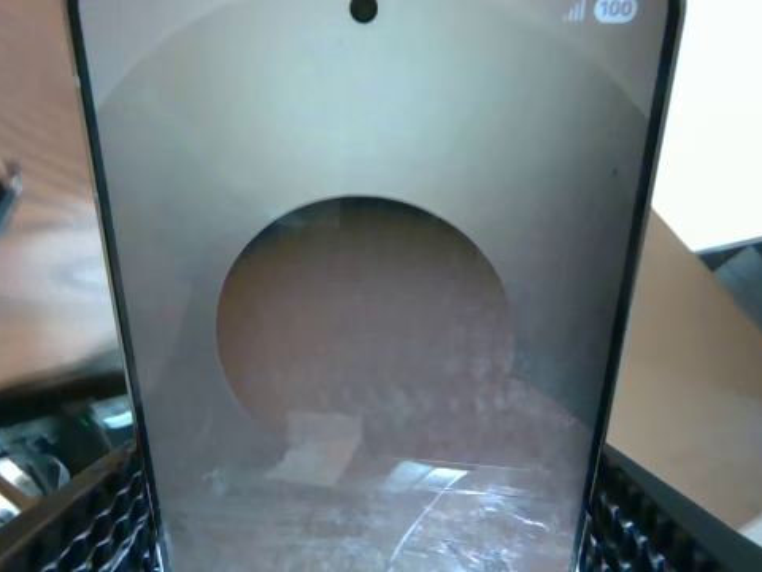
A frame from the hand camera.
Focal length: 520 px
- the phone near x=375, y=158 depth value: 7.0 cm
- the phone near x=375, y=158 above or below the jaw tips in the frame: above
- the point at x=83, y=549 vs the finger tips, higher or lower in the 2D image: lower
